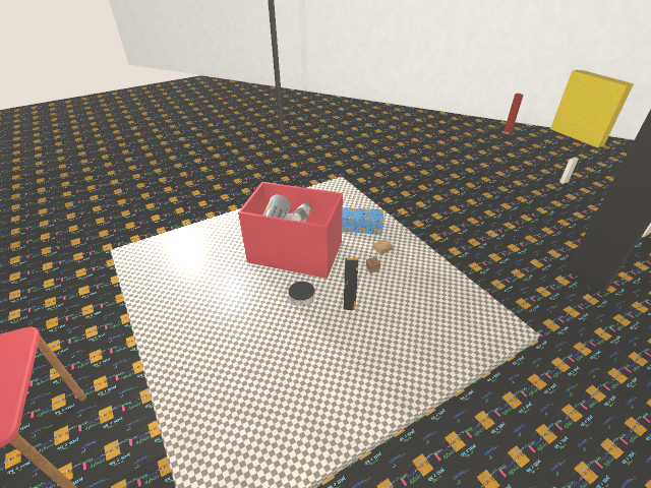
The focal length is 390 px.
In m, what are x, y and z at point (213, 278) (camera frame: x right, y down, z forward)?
(-0.387, 0.117, 1.359)

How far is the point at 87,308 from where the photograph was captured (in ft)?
6.840

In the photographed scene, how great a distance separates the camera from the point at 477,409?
164.4cm

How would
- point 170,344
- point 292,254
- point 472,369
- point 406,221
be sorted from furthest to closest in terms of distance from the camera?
1. point 406,221
2. point 292,254
3. point 170,344
4. point 472,369

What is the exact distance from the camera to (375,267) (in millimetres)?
1360

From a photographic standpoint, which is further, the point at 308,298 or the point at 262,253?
the point at 262,253

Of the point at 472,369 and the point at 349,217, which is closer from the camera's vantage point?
the point at 472,369

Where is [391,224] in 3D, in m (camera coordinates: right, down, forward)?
(0.264, -0.080, 1.587)

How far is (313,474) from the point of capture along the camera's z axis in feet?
2.884

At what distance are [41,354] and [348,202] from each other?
161.5 centimetres

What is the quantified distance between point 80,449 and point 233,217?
3.539 feet

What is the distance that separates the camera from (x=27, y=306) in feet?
6.887

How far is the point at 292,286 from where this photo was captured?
1.277 meters

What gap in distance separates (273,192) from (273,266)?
270mm

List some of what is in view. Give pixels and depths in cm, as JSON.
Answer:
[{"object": "can", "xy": [301, 293], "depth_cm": 125.3}, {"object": "box", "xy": [350, 284], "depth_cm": 116.9}]

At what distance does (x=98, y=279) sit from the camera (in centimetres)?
225.4

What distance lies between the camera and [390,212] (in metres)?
2.730

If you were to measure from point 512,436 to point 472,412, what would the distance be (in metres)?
0.162
